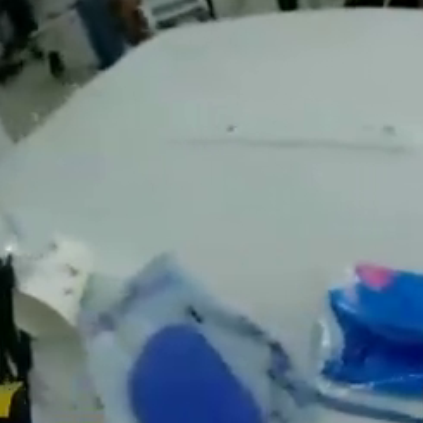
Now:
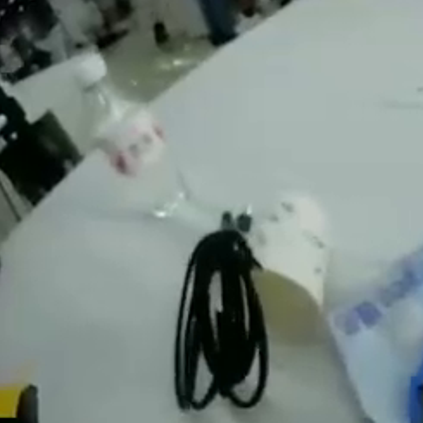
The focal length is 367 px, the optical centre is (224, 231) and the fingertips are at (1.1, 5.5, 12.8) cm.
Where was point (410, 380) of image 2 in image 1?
[128, 375]
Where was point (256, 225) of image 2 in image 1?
[24, 262]
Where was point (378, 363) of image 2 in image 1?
[111, 359]
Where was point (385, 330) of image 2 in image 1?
[118, 334]
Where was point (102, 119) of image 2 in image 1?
out of view
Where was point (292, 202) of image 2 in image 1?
[58, 242]
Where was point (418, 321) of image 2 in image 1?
[141, 327]
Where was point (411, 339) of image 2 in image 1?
[136, 341]
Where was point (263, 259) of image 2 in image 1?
[25, 285]
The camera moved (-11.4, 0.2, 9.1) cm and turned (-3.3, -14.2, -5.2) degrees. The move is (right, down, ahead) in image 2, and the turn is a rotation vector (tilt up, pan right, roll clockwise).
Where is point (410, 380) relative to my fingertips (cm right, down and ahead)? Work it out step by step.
In image 1: (128, 375)
Lens distortion: too large to triangulate
Depth ≈ 17.2 cm
Right of the camera ≈ 10.2 cm
Down from the camera ≈ 8.2 cm
Offset = (right, down, depth) − fingertips = (10.2, 8.2, 17.2) − (1.1, 5.5, 12.8) = (9.1, 2.7, 4.4) cm
If I closed now, would that point be between the fingertips? no
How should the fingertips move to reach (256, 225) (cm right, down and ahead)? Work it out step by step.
In image 1: (24, 262)
Lens distortion: too large to triangulate
Depth ≈ 22.8 cm
Right of the camera = (x − centre x) × depth / focal length = (256 − 224) × 22.8 / 367 = 2.0 cm
Down from the camera = (y − centre y) × depth / focal length = (225 − 231) × 22.8 / 367 = -0.4 cm
Offset = (right, down, depth) − fingertips = (2.0, -0.4, 22.8) − (1.1, 5.5, 12.8) = (0.9, -5.9, 10.0) cm
If I closed now, would that point be between the fingertips? no
